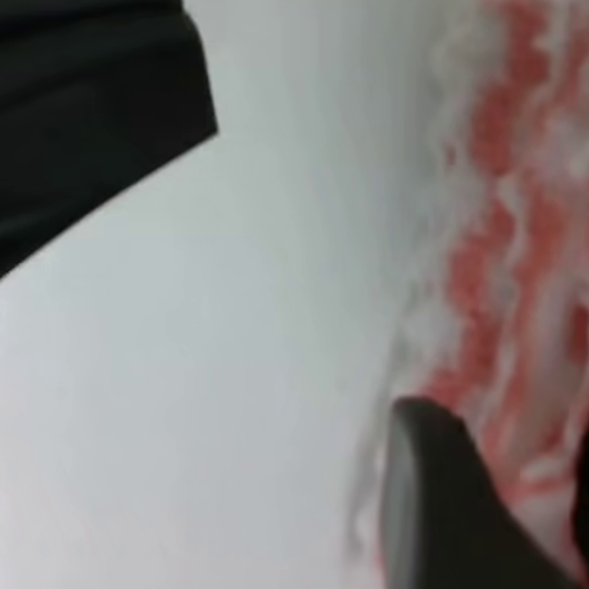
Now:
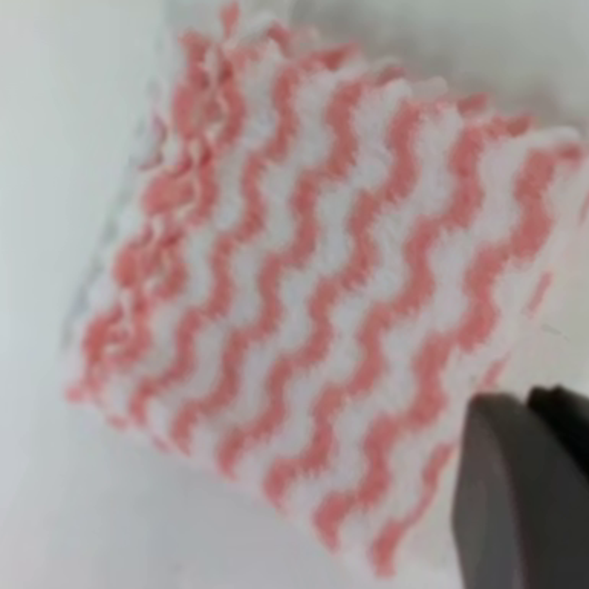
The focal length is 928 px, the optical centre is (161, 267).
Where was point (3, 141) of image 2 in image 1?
[195, 187]
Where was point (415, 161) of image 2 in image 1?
out of view
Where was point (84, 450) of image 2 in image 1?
out of view
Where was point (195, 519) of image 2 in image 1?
out of view
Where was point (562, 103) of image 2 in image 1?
out of view
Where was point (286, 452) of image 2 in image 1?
out of view
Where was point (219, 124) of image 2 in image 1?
out of view
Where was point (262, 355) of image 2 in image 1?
out of view
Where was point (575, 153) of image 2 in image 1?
out of view
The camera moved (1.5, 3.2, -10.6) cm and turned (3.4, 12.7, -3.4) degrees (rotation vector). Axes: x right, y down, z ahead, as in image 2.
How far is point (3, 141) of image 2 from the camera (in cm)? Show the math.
Same point in image 1: (195, 187)
Lens distortion: small
Without the rotation = (195, 187) rotated by (-3.4, -12.7, 3.4) degrees = (-9, 238)
Parallax in y = 238 - 141 = 97 px
Pixels from centre = 238 - 267 = -29 px
Depth = (focal length * move down - pixels from centre * move ahead) / parallax = (928 * 3.2 - (-29) * (-10.6)) / 97 = (2969.6 - 307.4) / 97 = 2662.2 / 97 = 27.4 cm
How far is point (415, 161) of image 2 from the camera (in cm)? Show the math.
Same point in image 1: out of view, so can't triangulate
Depth: about 22.1 cm
